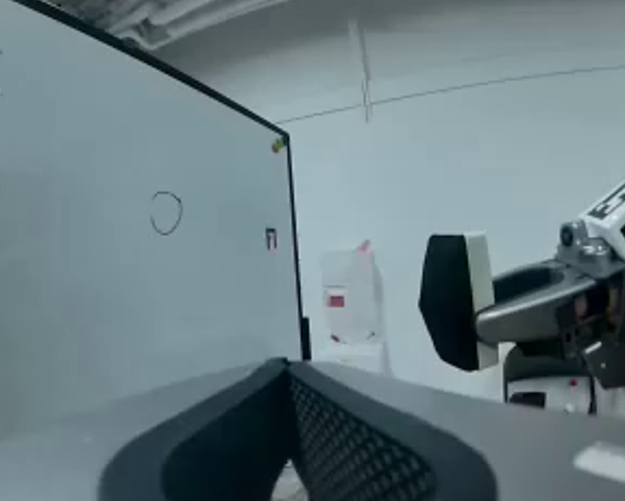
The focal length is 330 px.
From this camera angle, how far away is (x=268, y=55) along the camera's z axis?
6.698 feet

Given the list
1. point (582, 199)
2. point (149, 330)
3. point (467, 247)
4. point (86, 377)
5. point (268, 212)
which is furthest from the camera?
point (582, 199)

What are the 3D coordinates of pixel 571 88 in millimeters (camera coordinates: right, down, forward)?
(1445, -823, 1432)

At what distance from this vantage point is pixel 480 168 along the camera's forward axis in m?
1.62

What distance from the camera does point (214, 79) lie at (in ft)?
7.20

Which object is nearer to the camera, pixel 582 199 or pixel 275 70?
pixel 582 199

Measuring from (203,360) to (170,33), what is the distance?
7.409 feet

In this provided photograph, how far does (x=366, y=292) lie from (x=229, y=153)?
3.766ft

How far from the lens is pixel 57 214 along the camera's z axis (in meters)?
0.36

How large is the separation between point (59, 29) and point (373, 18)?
2.02 m

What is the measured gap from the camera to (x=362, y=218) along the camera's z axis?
1.81 meters

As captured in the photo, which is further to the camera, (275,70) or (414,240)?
(275,70)

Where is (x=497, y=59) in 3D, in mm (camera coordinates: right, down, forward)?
(1084, -1041, 1568)

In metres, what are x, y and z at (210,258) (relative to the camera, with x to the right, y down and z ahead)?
(-0.209, 0.019, 0.655)

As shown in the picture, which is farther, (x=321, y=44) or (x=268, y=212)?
(x=321, y=44)

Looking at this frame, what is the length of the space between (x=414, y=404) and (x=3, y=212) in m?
0.46

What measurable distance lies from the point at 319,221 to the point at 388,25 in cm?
132.7

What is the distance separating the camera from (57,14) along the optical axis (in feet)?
1.07

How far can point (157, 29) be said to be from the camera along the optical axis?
1.94 metres

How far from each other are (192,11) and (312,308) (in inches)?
80.79

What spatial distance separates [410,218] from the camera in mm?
1727

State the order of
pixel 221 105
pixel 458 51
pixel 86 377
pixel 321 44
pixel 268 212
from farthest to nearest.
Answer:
pixel 321 44
pixel 458 51
pixel 268 212
pixel 221 105
pixel 86 377

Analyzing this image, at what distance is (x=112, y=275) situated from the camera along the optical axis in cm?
44.5
